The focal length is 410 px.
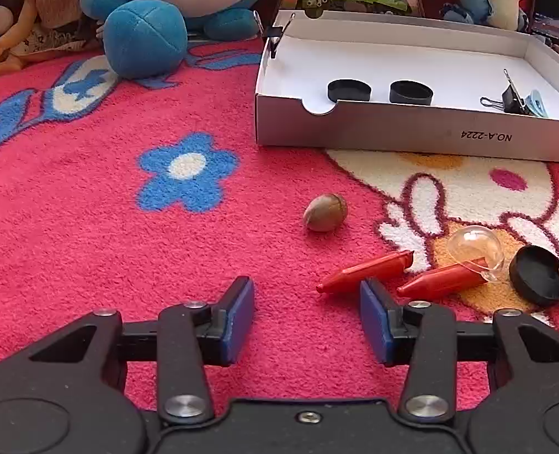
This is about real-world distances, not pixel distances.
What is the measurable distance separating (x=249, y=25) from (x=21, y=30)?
0.970 feet

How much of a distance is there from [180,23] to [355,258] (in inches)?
10.78

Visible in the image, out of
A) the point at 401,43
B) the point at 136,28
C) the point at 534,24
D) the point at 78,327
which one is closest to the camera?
the point at 78,327

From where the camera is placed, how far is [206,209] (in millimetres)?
217

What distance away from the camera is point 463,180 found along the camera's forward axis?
0.764 feet

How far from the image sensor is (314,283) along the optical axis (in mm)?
182

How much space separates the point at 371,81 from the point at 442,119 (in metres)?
0.12

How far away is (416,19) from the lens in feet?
1.29

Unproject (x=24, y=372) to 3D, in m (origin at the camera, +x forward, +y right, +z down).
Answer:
(0.066, -0.050, 0.029)

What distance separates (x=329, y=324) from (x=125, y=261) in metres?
0.10

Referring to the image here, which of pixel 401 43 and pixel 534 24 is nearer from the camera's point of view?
pixel 401 43

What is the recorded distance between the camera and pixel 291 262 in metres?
0.19

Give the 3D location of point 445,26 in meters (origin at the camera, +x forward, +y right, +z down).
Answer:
(0.394, 0.184, -0.222)

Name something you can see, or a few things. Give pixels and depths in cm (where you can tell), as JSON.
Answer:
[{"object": "brown nut", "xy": [325, 212], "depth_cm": 19.7}, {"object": "clear dome", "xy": [475, 248]}, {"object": "red blanket", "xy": [36, 237], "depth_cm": 19.7}, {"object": "black cap", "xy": [539, 276], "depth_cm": 17.1}]

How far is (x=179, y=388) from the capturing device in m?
0.07

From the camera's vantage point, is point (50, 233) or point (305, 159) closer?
point (50, 233)

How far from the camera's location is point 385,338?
10.3 centimetres

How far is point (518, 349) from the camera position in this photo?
0.243 ft
